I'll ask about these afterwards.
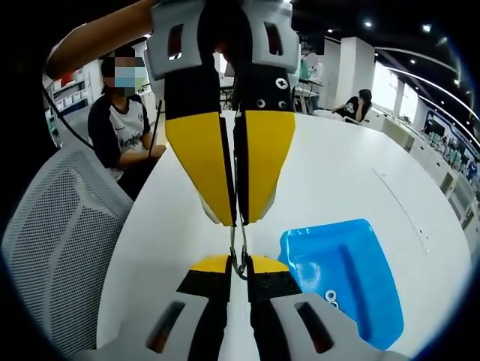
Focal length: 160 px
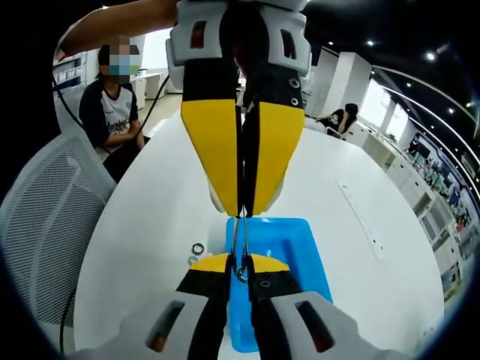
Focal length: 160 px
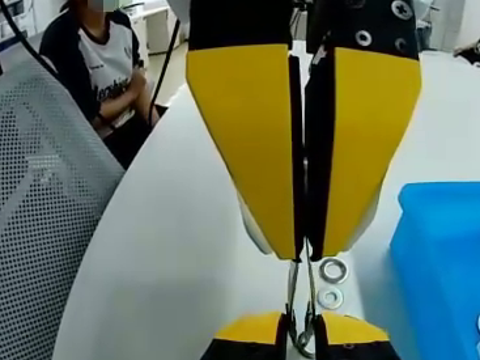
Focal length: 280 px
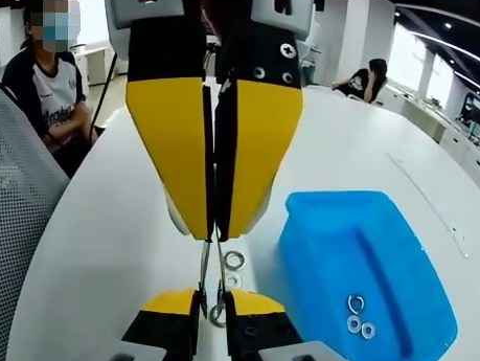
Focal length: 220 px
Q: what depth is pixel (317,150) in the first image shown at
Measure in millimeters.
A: The range from the camera to pixel (317,150) in the first image shown is 389 millimeters.
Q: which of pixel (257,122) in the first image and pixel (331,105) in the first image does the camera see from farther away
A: Ranking pixel (257,122) in the first image and pixel (331,105) in the first image by depth, the farther comes out as pixel (331,105) in the first image.
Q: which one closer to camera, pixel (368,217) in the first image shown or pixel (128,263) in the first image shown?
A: Between pixel (128,263) in the first image shown and pixel (368,217) in the first image shown, the nearer to the camera turns out to be pixel (128,263) in the first image shown.
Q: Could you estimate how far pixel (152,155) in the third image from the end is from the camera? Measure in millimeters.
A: Looking through the camera, pixel (152,155) in the third image from the end is about 351 millimeters away.
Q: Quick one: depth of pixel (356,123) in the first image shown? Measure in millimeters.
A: Measured from the camera, pixel (356,123) in the first image shown is 1594 millimeters away.
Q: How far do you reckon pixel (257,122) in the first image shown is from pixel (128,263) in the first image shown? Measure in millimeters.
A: In the real scene, pixel (257,122) in the first image shown and pixel (128,263) in the first image shown are separated by 222 millimeters, point to point.
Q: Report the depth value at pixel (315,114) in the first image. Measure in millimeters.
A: The z-distance from the camera to pixel (315,114) in the first image is 1855 millimeters.
